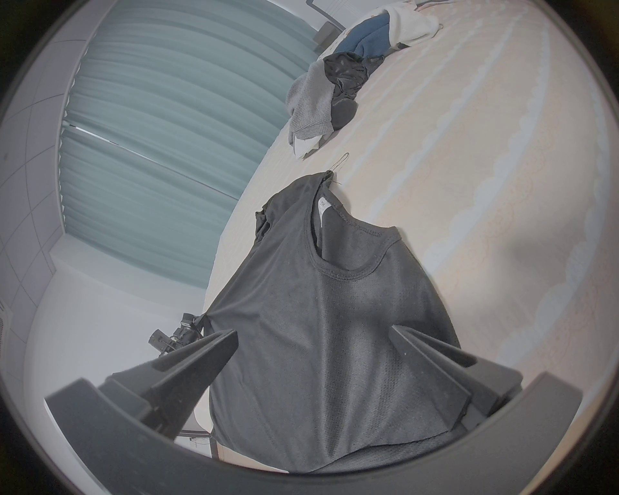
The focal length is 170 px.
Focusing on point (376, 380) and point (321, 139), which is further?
point (321, 139)

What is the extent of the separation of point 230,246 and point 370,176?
2.391ft

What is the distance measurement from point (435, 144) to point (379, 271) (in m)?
0.132

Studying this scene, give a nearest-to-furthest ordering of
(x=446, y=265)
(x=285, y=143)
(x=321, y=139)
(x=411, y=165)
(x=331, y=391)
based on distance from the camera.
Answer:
(x=446, y=265)
(x=331, y=391)
(x=411, y=165)
(x=321, y=139)
(x=285, y=143)

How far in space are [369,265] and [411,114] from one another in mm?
195

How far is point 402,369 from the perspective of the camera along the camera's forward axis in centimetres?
8.5

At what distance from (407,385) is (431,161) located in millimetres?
177

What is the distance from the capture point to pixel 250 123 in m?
1.151

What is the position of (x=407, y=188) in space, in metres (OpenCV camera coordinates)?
(0.090, -0.055, 0.134)

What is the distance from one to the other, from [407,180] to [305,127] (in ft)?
0.797

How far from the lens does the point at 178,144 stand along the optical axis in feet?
3.524

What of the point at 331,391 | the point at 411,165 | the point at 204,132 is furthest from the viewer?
the point at 204,132

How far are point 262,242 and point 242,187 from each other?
1426mm

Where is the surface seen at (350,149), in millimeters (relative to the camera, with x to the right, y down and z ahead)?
(64, -152, 230)

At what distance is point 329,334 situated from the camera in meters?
0.142

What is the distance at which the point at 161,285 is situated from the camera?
1.938 meters

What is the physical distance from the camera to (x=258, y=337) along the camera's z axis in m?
0.234

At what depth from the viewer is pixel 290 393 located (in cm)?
14.5

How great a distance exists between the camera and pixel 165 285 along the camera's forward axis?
1.985m

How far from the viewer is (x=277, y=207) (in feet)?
1.065

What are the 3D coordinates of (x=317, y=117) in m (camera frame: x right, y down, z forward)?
(0.016, -0.244, 0.260)

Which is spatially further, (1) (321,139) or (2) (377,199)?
(1) (321,139)

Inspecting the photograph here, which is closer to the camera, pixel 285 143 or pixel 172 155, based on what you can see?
pixel 285 143
